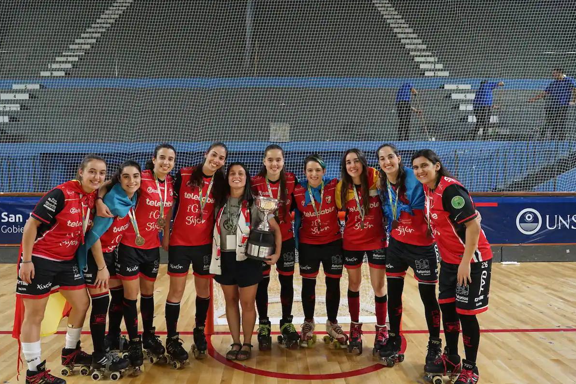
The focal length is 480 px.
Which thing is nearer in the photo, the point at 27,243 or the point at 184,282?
the point at 27,243

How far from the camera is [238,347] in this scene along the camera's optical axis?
3.61 m

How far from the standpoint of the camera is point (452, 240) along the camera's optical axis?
9.76 feet

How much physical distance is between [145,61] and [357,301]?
8.88 m

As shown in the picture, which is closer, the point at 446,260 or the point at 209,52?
the point at 446,260

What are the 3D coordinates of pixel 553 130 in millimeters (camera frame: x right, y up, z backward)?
(4817, 1117, -8784)

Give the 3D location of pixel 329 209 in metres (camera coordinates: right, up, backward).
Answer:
(0.32, -0.14, -3.74)

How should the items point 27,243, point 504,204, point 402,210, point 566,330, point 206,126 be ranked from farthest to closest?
point 206,126 > point 504,204 > point 566,330 > point 402,210 > point 27,243

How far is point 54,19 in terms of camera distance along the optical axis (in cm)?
1168

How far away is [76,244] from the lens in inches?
119

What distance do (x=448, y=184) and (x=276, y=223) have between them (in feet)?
4.20

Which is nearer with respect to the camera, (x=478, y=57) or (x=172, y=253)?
(x=172, y=253)

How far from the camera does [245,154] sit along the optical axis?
29.1 feet

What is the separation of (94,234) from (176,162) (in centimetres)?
542

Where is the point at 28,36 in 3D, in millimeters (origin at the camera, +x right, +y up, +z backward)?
(-6285, 3761, -11442)

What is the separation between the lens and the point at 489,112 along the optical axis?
9.16 metres

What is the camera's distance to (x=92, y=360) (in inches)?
130

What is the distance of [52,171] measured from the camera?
8373mm

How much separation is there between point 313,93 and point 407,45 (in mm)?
2906

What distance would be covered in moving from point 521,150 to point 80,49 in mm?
9754

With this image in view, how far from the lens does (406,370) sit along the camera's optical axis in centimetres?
344

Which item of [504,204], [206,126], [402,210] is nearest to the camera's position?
[402,210]

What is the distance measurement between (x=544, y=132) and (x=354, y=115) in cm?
355
